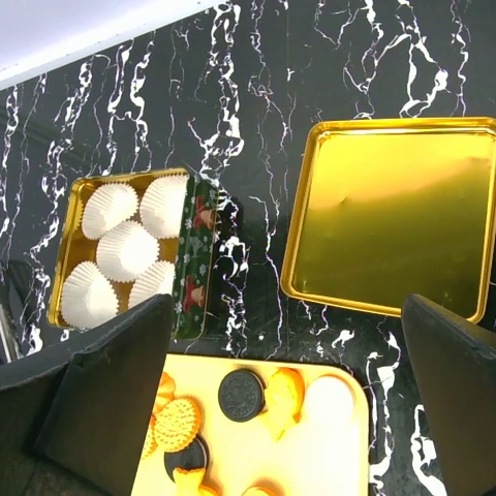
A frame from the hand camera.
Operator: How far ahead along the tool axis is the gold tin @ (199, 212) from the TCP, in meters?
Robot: 0.213 meters.
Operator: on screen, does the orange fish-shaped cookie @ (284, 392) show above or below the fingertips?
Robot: Below.
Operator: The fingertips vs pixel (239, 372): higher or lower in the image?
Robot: Higher.
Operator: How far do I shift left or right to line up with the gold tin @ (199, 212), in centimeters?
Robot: Left: 8.8 centimeters.
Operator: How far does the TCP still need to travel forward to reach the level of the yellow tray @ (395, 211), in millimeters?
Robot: 179 millimeters.
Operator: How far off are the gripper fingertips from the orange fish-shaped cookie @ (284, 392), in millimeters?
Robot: 224 millimeters.
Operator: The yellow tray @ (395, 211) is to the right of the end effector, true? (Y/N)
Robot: Y.
